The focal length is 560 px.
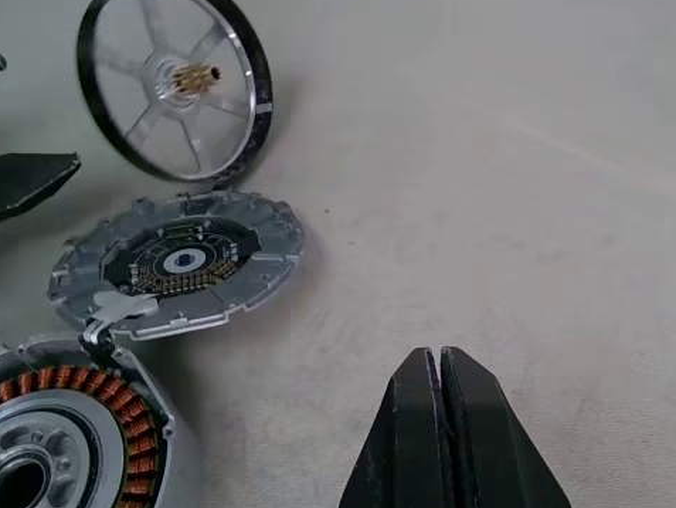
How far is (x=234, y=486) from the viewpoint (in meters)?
0.164

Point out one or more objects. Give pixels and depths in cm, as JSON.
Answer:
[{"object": "lid", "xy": [176, 261], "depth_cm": 20.4}, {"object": "motor housing", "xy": [27, 493], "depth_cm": 15.4}, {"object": "spoked rotor", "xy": [173, 74], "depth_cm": 24.4}]

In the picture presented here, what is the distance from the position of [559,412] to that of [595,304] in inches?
1.67

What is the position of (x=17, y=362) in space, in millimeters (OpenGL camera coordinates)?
(-101, -34, -180)

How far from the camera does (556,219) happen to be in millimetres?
208

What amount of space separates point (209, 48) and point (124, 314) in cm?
12.2

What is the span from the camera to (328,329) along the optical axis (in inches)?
7.57

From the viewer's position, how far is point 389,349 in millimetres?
183

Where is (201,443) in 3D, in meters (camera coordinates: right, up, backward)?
(-0.042, -0.059, -0.174)

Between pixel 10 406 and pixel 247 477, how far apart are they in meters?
0.073

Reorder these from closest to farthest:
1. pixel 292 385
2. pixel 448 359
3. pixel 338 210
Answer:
pixel 448 359, pixel 292 385, pixel 338 210

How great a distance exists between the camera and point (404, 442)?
71 millimetres

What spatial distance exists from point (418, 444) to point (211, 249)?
0.152 meters

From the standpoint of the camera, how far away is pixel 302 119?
268mm

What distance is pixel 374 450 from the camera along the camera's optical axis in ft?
0.240

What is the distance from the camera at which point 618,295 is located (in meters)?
0.182

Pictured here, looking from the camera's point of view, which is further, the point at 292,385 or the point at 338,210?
the point at 338,210

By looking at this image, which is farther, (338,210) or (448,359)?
(338,210)
